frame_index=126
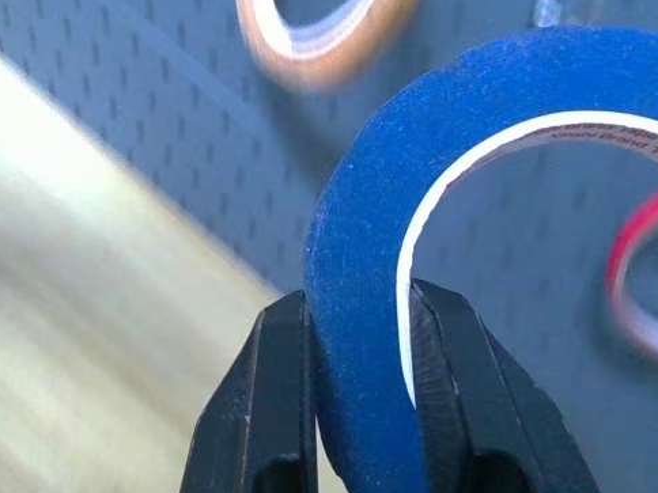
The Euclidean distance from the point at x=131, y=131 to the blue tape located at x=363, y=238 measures 28.5cm.
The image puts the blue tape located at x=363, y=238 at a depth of 9.2cm.
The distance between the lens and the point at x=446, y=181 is 9.4cm.
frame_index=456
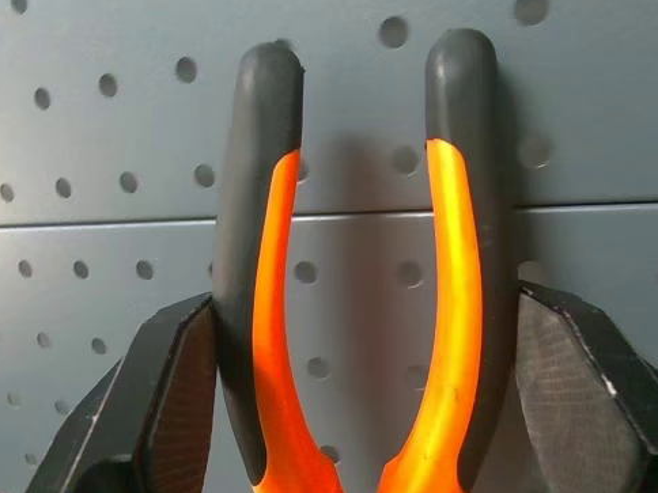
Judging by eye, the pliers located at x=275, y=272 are 8.7cm from the camera.
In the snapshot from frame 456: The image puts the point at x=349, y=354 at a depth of 12.9cm.
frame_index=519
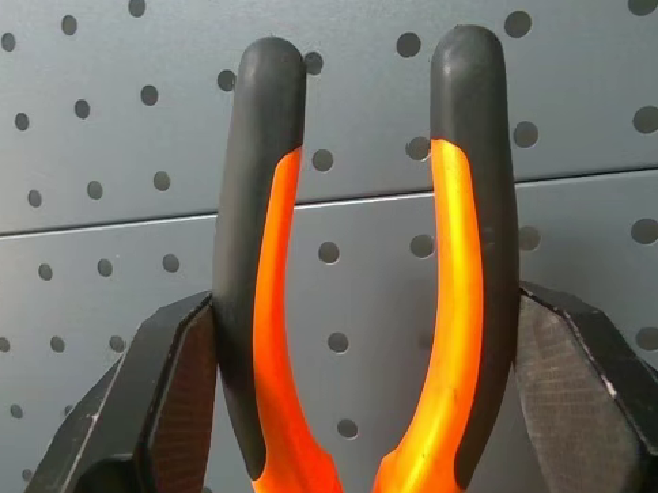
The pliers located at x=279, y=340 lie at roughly 8.7cm from the camera.
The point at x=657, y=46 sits 11.8cm from the camera.
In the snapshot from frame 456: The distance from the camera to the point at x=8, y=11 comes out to 14.1cm.
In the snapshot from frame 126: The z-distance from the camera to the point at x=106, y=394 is 26.1cm.
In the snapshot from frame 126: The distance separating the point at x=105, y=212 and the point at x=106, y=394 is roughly 12.5cm.
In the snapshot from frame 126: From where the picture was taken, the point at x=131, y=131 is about 33.5cm away.
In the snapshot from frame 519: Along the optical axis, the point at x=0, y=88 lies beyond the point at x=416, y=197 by 3.2cm.
